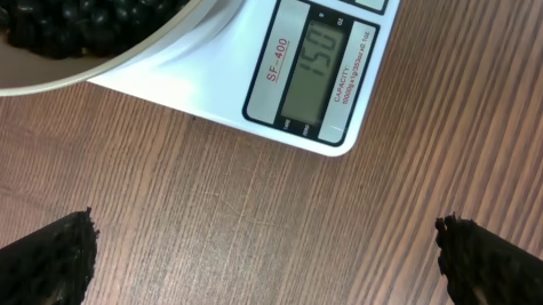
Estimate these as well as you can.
**Question:** What is the separation between the fingertips and the display seen at column 317, row 62? Reply in plain English.
**Answer:** Distance from the fingertips to the display seen at column 317, row 62: 112 millimetres.

**Question:** What is the lateral distance, with direction, from the gripper tips to the scale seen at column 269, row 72? Use a full sentence.
**Answer:** The side-to-side move that centers the gripper on the scale is 3 millimetres left.

**Question:** How far away along the pointing direction is the scale from the gripper fingertips? Use a full sentence.
**Answer:** The gripper's remaining advance to be level with the scale is 105 millimetres.

